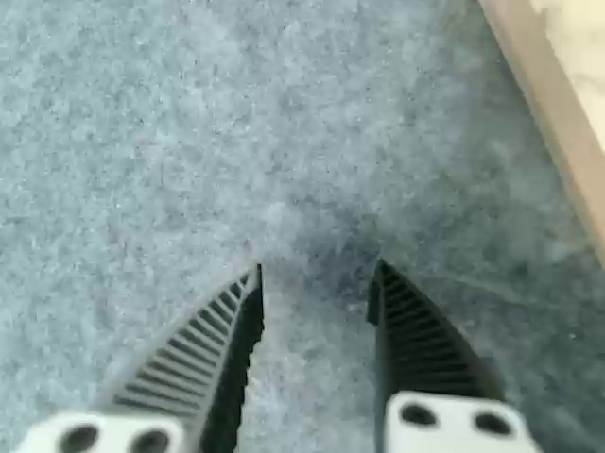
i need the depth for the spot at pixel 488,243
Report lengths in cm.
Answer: 13.6 cm
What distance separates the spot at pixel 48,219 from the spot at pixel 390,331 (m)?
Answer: 0.163 m
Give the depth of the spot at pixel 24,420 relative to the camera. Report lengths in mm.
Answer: 178 mm
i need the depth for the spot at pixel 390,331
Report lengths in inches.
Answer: 4.0 in
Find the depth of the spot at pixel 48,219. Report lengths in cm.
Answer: 19.0 cm
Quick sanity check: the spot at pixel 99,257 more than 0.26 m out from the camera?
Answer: no
